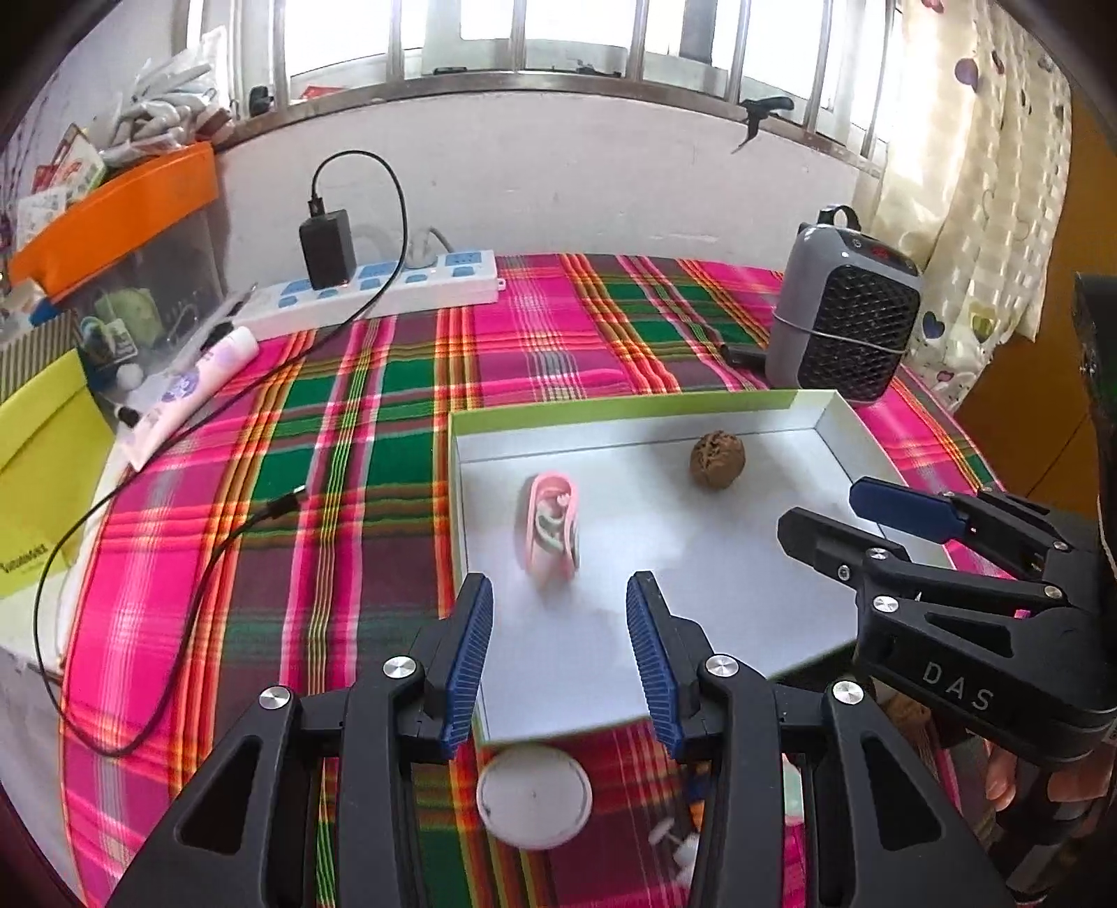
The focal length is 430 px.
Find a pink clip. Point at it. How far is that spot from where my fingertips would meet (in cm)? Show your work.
Where the fingertips would meet: at (557, 586), depth ≈ 13.1 cm
Pink clip: at (552, 502), depth ≈ 19.1 cm
Forward = object depth − fingertip depth = 19.1 − 13.1 = 6.0 cm
Right of the fingertips ≈ -0.2 cm
Down from the fingertips ≈ -2.2 cm
Distance = √(forward² + right² + down²) = √(6.0² + (-0.2)² + (-2.2)²) = 6.4 cm
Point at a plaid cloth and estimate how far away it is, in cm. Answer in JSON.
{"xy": [327, 591], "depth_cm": 17.3}
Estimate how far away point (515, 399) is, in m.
0.261
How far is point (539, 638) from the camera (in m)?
0.165
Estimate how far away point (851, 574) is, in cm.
10.9
